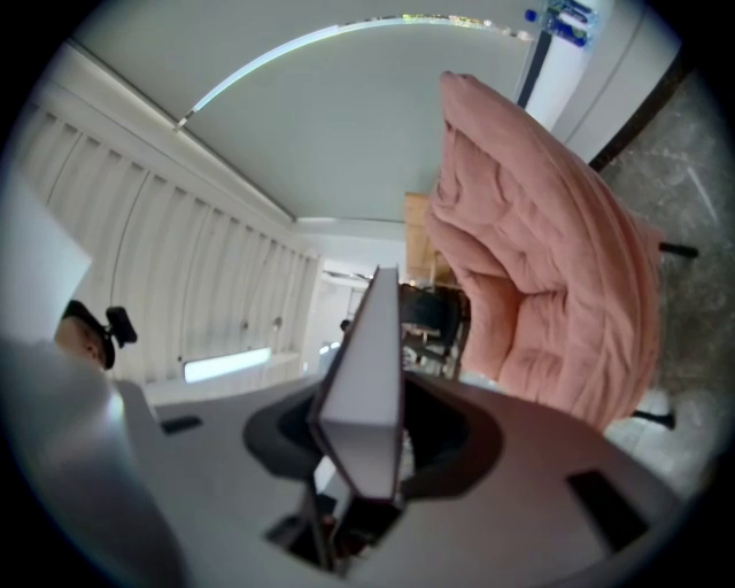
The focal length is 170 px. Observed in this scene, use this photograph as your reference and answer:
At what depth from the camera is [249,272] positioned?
1959mm

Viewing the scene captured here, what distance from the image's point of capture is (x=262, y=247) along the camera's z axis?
2092 mm

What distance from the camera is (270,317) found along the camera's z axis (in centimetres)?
243.8

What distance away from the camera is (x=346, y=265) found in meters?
3.530

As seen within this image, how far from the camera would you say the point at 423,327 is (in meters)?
1.898

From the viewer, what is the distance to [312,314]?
3156mm

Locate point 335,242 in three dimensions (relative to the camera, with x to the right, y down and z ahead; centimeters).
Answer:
(-48.4, -62.8, 226.2)

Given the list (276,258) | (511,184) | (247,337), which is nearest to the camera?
(511,184)

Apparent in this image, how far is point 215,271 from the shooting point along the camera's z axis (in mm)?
1489

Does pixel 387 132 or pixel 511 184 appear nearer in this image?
pixel 511 184

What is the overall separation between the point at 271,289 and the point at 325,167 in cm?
195.6

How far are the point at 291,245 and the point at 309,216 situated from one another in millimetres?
711

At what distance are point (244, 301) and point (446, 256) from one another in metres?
2.344

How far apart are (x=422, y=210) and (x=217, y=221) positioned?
2.016m

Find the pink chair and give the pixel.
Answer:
(541, 264)

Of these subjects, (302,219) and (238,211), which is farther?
(302,219)

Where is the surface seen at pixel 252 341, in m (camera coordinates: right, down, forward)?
(-1.700, 0.747, 2.108)

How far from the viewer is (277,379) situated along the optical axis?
2686 millimetres
